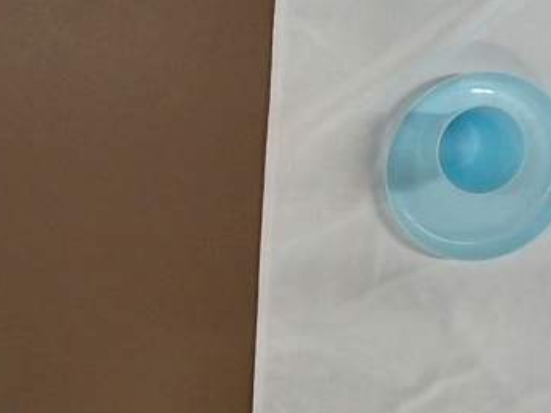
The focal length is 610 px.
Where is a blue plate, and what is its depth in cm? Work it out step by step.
Position in the image: (424, 199)
Edges: (473, 261), (480, 73)
Span in the image = sqrt((480 - 473)^2 + (261 - 73)^2) = 188 px
Real span ≈ 18.4 cm
Depth = focal length * real span / span in the image = 610 * 18.4 / 188 = 59.7 cm
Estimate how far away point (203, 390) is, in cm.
65.3
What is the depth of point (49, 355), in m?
0.645
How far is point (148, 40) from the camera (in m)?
0.578
